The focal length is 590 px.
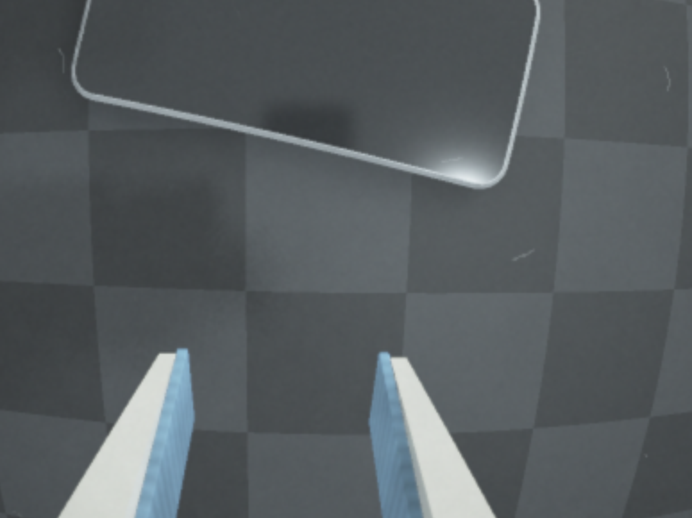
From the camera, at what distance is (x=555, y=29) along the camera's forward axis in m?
0.183

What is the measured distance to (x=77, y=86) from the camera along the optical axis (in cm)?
17.0

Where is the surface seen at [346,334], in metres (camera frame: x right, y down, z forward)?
(0.000, 0.026, 0.201)

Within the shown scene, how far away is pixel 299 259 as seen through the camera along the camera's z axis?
0.638 feet

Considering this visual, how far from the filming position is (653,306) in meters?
0.207

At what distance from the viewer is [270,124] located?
17.6 centimetres

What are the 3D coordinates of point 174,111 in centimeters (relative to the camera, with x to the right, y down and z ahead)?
(-5.3, -4.6, 17.4)

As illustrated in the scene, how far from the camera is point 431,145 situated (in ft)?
0.594

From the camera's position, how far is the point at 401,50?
0.174 m

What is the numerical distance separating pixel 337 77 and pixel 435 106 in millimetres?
32

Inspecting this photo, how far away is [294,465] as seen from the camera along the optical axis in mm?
211

